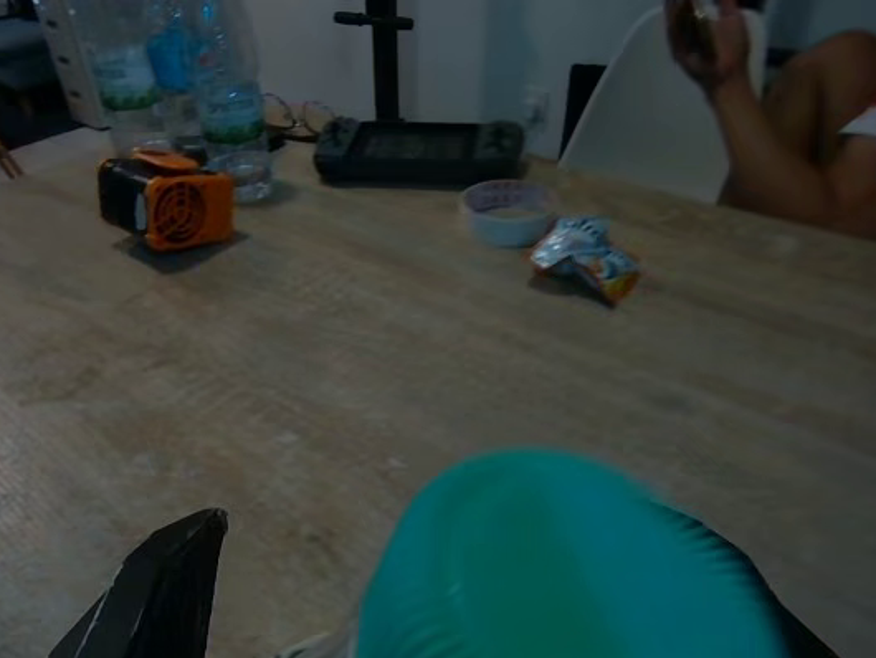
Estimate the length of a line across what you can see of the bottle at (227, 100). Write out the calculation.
Real size ~ 4.9 cm
Edge pixels: (199, 104), (261, 96)
Apparent size = sqrt((261 - 199)**2 + (104 - 96)**2) = 63 px
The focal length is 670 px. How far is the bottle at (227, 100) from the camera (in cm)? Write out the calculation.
Depth = focal length * real size / apparent size = 670 * 4.9 / 63 = 52.1 cm
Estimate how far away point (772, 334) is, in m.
0.370
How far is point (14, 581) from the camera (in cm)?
28.0
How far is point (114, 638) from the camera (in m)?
0.075
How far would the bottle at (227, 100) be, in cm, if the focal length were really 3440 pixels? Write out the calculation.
Depth = focal length * real size / apparent size = 3440 * 4.9 / 63 = 267.6 cm
